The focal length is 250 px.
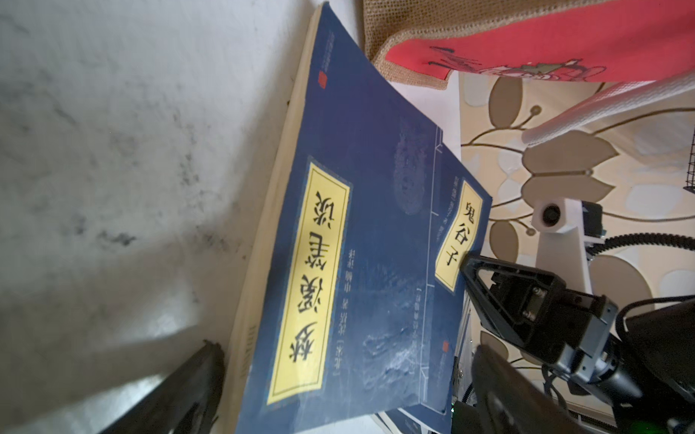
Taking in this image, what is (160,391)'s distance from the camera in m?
0.07

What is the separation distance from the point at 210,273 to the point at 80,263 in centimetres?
3.5

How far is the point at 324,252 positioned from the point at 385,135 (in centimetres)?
8.9

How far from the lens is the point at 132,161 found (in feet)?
0.24

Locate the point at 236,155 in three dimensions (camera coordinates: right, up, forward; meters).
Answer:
(-0.044, 0.023, 0.101)

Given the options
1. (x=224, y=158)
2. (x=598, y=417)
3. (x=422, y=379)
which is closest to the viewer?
(x=224, y=158)

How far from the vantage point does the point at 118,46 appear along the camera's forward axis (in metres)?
0.07

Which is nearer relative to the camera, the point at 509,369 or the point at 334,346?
the point at 509,369

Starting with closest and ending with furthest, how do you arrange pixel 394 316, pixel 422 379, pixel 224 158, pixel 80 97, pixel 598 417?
pixel 80 97
pixel 224 158
pixel 394 316
pixel 422 379
pixel 598 417

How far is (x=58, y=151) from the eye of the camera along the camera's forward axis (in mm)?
62

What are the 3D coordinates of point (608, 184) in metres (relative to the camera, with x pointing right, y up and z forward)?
(0.470, 0.055, 0.451)

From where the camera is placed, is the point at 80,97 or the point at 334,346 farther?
the point at 334,346

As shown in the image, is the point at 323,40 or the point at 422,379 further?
the point at 422,379

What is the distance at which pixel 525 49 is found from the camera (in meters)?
0.17

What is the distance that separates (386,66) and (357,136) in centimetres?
8.0

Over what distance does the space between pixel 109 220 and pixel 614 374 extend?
0.37 meters

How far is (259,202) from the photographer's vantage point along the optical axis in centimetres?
11.1

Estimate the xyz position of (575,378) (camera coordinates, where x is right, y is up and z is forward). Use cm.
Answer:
(18.6, -12.3, 20.6)

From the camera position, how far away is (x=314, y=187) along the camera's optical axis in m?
0.11

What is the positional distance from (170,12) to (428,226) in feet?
0.60

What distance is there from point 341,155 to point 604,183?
569 millimetres

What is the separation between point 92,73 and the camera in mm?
66

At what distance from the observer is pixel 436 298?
0.654ft
